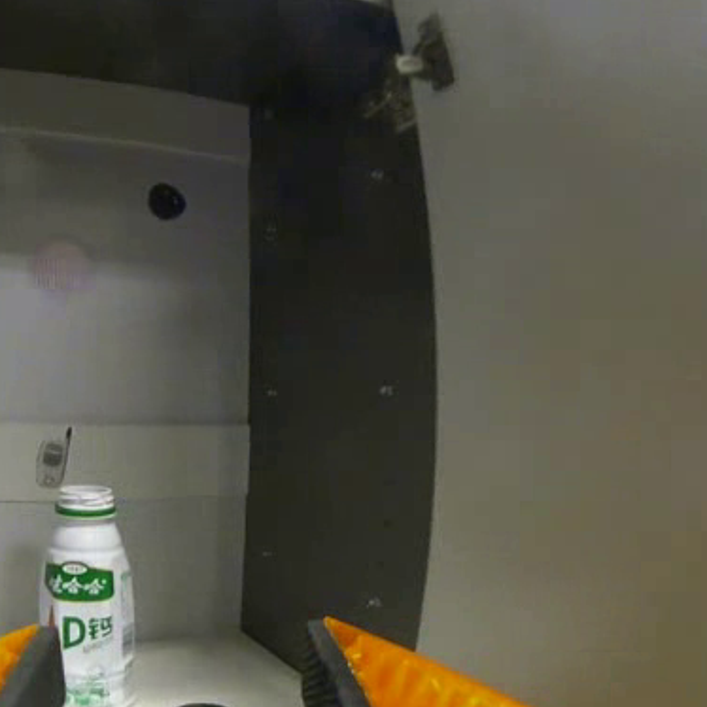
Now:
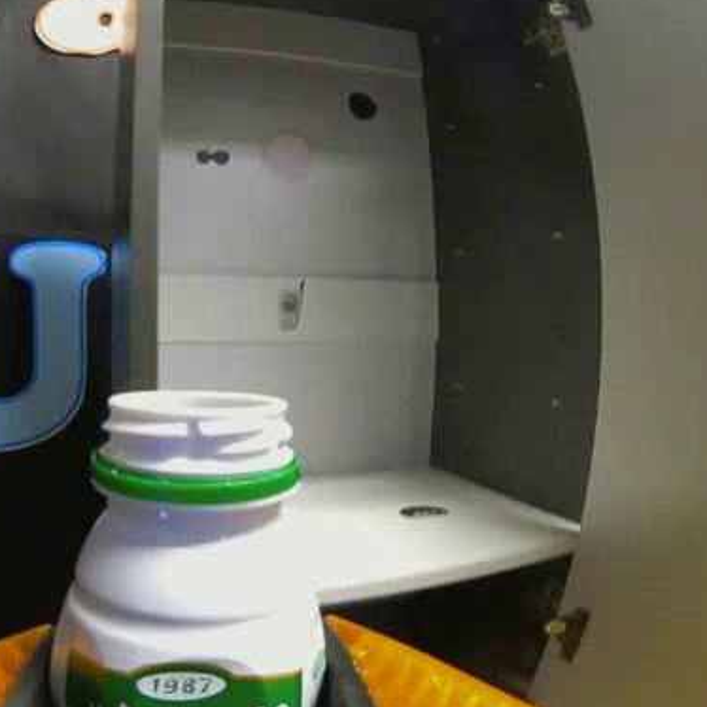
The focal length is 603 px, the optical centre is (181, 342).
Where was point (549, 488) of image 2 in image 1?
hidden
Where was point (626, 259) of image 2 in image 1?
[487, 439]
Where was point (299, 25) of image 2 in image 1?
[97, 96]
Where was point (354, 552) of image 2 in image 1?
out of view
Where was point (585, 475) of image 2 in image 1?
hidden
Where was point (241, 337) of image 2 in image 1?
out of view
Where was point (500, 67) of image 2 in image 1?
[336, 147]
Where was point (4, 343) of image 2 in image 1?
out of view
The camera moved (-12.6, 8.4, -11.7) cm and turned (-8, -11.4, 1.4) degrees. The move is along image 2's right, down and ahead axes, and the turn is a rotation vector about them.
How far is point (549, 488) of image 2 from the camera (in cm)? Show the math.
Match in image 1: hidden, so can't triangulate
Depth ≈ 45.7 cm
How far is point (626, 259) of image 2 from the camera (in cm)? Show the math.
Match in image 1: (487, 439)
Lens distortion: too large to triangulate
Depth ≈ 35.9 cm
